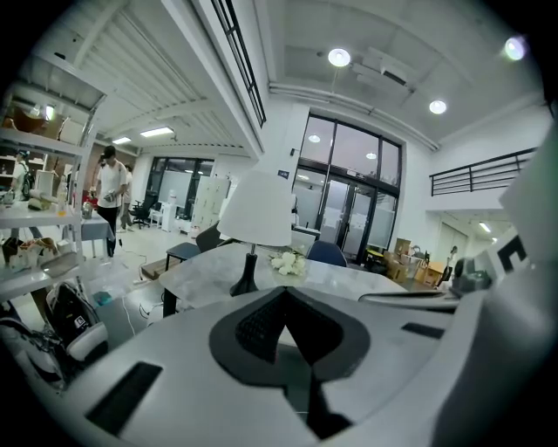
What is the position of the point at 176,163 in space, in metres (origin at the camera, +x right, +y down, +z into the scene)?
(-3.756, -2.069, 3.764)

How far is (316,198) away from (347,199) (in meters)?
0.931

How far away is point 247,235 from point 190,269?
1.098 ft

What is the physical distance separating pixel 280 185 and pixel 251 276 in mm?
286

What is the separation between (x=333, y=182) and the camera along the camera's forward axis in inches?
142.27

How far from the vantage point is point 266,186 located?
1.034ft

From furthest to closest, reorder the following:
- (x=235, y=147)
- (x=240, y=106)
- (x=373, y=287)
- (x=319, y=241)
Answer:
(x=235, y=147), (x=240, y=106), (x=319, y=241), (x=373, y=287)

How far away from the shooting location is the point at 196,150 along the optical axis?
3.470 meters

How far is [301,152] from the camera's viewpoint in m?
3.582

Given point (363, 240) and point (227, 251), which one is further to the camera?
point (363, 240)

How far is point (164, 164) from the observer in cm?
374.0

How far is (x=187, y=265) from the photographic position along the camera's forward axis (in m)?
0.442

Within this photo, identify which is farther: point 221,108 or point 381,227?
point 381,227

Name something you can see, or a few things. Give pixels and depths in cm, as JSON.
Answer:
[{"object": "lamp", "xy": [258, 209], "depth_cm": 30.5}]

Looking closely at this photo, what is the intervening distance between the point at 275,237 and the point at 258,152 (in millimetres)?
3442

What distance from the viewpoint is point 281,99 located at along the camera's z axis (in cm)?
331.6

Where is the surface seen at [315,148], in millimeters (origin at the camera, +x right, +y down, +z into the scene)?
(996, -2164, 3581)

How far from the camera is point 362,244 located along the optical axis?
3.622m
